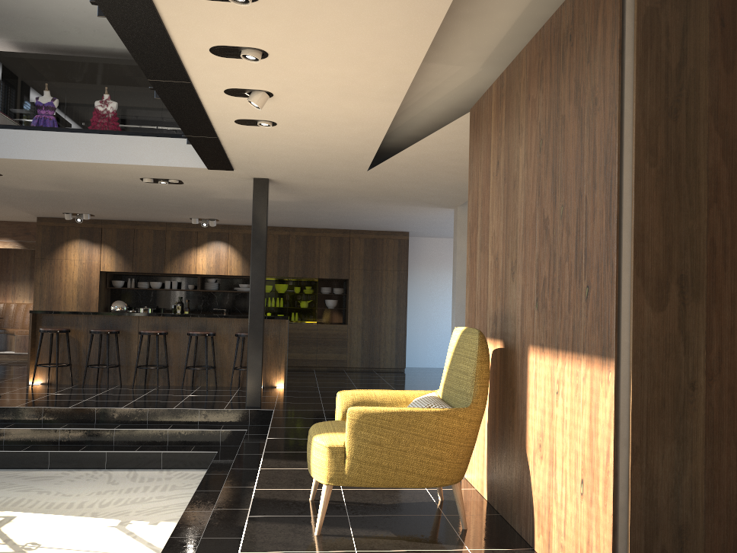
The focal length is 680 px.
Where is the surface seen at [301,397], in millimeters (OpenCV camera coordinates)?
(-869, 1584, 8800)

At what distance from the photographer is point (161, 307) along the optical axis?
1334cm

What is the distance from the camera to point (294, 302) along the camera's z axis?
43.4ft

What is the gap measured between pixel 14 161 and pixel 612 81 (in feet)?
22.2

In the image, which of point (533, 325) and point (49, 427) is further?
point (49, 427)

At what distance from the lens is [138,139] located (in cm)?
744

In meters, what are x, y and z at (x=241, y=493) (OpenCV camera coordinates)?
(-0.92, 1.58, 4.91)

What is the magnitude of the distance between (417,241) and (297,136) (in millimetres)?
8196

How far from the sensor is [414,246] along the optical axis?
1399 centimetres

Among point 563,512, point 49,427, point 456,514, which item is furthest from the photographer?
point 49,427

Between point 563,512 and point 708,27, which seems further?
point 563,512

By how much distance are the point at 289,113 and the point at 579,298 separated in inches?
122

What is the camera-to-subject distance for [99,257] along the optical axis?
12492mm

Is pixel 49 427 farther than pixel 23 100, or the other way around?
pixel 23 100

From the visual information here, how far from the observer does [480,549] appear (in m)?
3.38

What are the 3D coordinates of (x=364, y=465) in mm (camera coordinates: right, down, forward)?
(-22, 985, 3521)

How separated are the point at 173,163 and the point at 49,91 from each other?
967 inches

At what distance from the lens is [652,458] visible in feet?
8.46

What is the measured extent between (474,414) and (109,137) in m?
5.56

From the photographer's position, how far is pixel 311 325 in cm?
1283

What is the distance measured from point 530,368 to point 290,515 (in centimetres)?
160

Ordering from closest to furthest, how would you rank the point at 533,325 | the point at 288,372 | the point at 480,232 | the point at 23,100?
the point at 533,325
the point at 480,232
the point at 288,372
the point at 23,100

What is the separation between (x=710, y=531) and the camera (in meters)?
2.59
